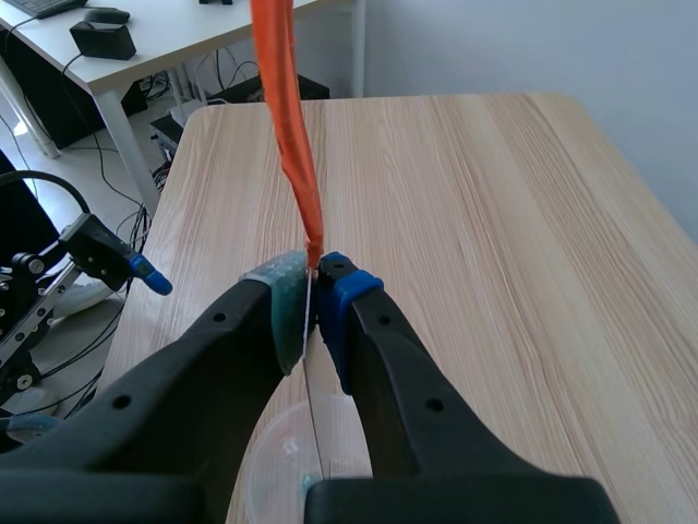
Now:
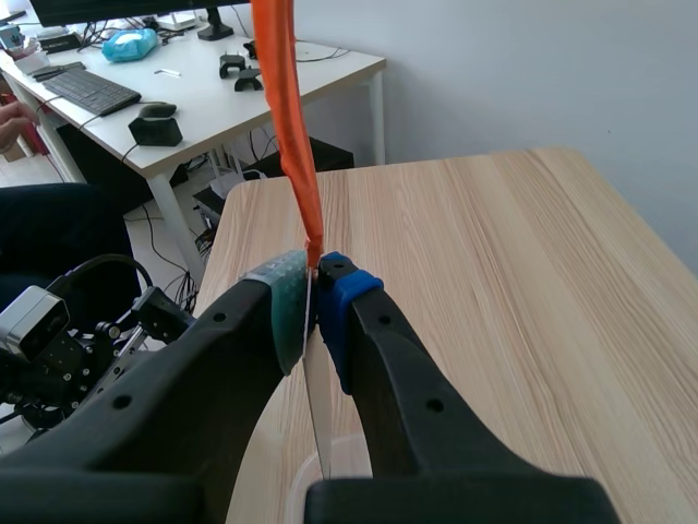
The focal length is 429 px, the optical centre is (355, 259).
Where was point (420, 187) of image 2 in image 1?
[405, 124]
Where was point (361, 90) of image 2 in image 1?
[342, 16]
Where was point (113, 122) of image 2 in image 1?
[53, 26]
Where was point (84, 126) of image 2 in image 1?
[17, 28]
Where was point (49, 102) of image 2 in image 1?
out of view
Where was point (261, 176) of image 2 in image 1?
[227, 103]
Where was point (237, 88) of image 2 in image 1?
[202, 1]
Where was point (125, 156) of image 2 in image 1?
[67, 67]
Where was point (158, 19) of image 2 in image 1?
out of view
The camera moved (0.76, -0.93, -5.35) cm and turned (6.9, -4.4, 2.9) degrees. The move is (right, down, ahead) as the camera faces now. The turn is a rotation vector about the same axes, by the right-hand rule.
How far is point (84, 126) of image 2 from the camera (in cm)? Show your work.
In image 1: (17, 28)
Lens distortion: small
Without the rotation = (17, 28) rotated by (-6.9, 4.4, -2.9) degrees = (74, 115)
Disparity in y = 115 - 126 = -11 px
Pixels from centre = 115 - 259 = -144 px
Depth = (focal length * move down - pixels from centre * move ahead) / disparity = (429 * (-0.93) - (-144) * (-5.35)) / (-11) = (-398.97 - 770.4) / (-11) = -1169.37 / (-11) = 106.3 cm
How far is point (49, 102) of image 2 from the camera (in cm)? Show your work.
In image 1: out of view, so can't triangulate
Estimated depth ~ 122.0 cm
